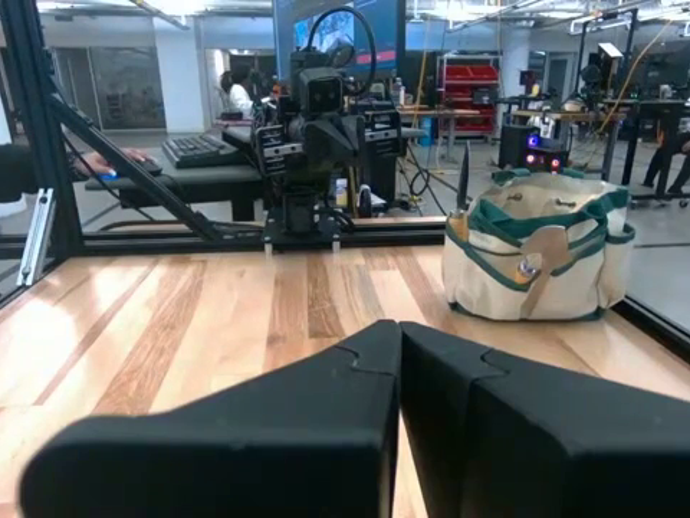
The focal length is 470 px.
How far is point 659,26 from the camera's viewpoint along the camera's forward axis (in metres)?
4.264

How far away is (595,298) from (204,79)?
490.6 centimetres

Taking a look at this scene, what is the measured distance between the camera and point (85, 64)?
4503 mm

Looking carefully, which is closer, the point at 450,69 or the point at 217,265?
the point at 217,265

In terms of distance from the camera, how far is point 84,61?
14.750ft

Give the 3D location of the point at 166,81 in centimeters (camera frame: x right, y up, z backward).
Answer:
(-178.1, 176.8, -466.4)

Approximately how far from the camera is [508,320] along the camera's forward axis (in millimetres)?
517

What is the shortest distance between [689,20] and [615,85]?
2.798 feet

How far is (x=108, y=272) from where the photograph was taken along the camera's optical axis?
2.152 feet

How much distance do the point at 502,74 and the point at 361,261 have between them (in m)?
4.943

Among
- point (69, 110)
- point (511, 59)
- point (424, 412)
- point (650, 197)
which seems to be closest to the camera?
point (424, 412)

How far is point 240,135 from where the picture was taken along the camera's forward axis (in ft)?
3.670

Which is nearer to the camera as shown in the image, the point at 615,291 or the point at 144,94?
the point at 615,291

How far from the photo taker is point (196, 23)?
14.994 feet

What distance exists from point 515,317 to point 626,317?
0.142 meters

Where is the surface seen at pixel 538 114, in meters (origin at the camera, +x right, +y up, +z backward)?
(1.935, 1.444, -4.615)

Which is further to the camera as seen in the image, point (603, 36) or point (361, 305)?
point (603, 36)

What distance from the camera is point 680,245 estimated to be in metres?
3.405

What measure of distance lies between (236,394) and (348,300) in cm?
52.2

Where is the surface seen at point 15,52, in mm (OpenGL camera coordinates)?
(-433, 271, -616)

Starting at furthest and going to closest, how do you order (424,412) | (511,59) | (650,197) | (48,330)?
(511,59), (650,197), (48,330), (424,412)

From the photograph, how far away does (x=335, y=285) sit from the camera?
2.015ft

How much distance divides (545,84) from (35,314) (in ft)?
17.307
